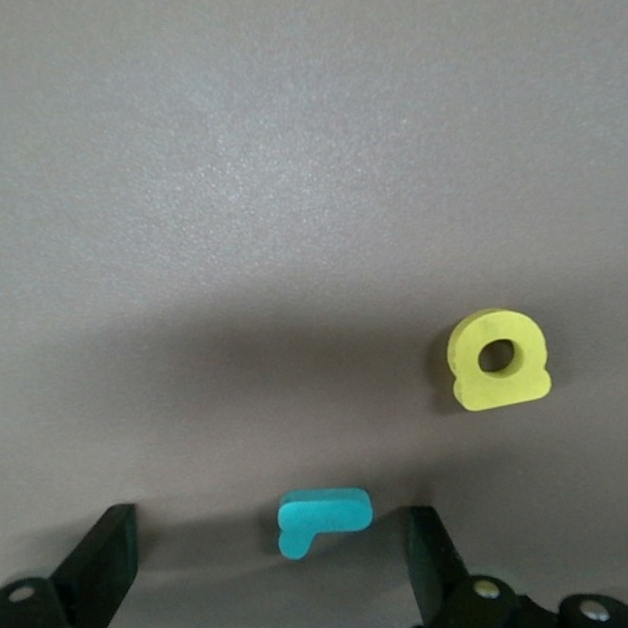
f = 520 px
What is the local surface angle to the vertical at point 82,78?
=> approximately 90 deg
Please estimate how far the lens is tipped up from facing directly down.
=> approximately 5 deg
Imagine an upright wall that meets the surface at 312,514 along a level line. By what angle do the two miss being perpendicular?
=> approximately 3 deg
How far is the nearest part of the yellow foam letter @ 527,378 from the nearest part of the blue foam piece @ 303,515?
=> approximately 0.035m
